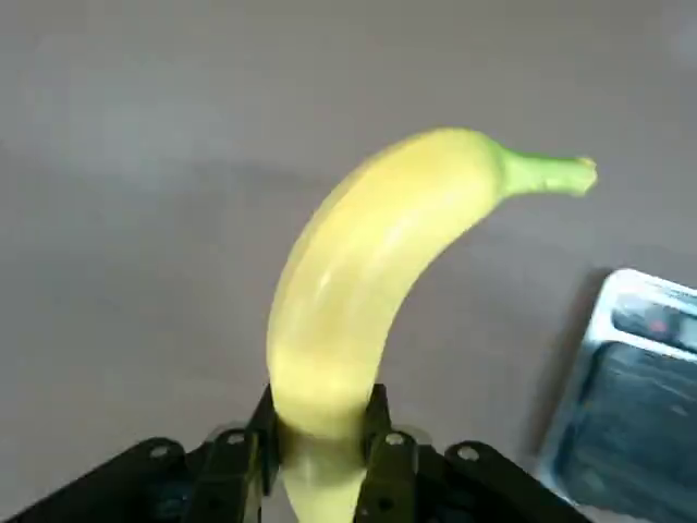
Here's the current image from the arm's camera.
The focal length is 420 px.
I need to know which is nearer the camera, the banana at (359, 274) or point (667, 193).
the banana at (359, 274)

How far does the camera sit from point (94, 423), in centimetres?
33.6 centimeters

How much distance lies between point (261, 114) and the banana at (359, 274), point to point, in centimetres?
24.9 centimeters

distance camera point (10, 185)
Give it in centimetres.
31.7 centimeters

Judging from the image, how far is point (342, 222) from point (94, 423), in centimetres?
32.8 centimeters

how about point (342, 222), is it farther than 20 centimeters from the camera
no

Distance of point (10, 185) relative to point (499, 325), in centimetres?
39.9 centimeters

If I'm looking through this camera, how far away is point (499, 325), in centimetres?
35.3 centimeters

